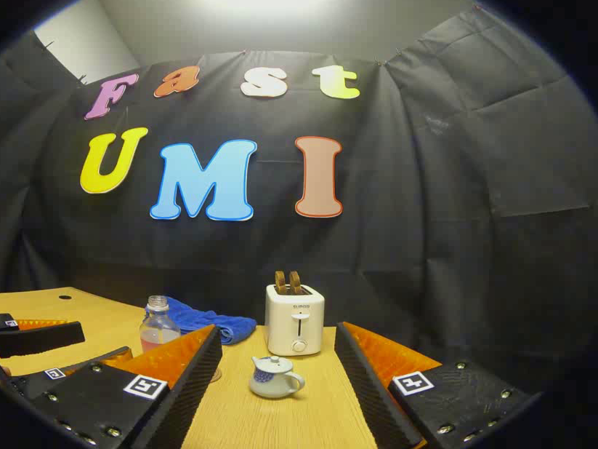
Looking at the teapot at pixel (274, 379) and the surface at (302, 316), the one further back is the surface at (302, 316).
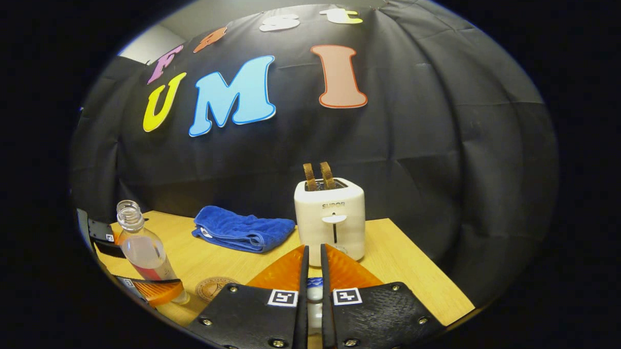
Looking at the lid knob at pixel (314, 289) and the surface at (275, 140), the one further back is the surface at (275, 140).
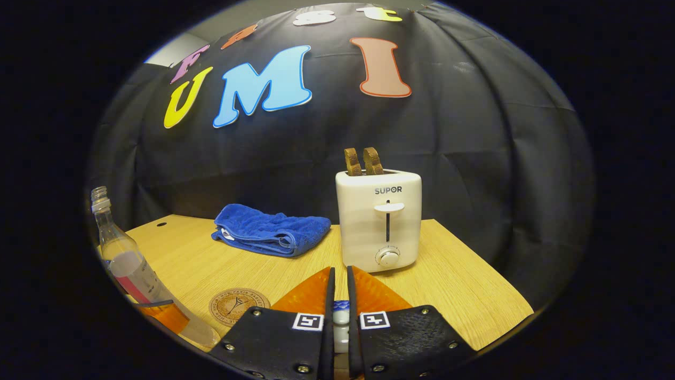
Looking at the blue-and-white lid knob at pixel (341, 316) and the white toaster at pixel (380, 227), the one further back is the white toaster.
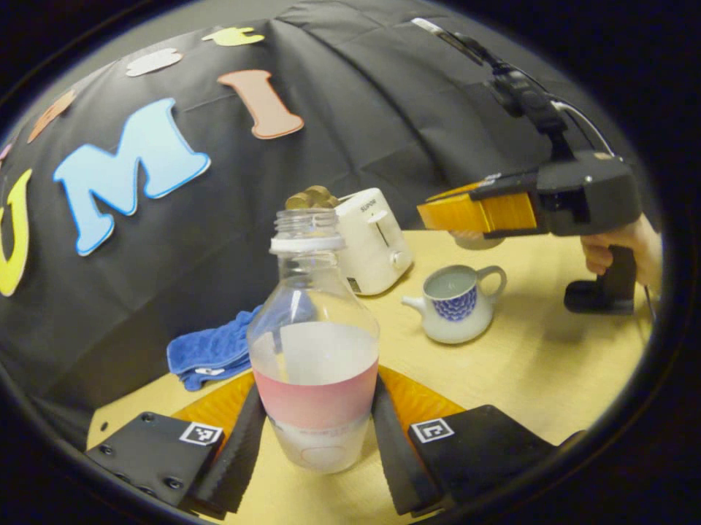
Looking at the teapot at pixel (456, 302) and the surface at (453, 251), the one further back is the surface at (453, 251).
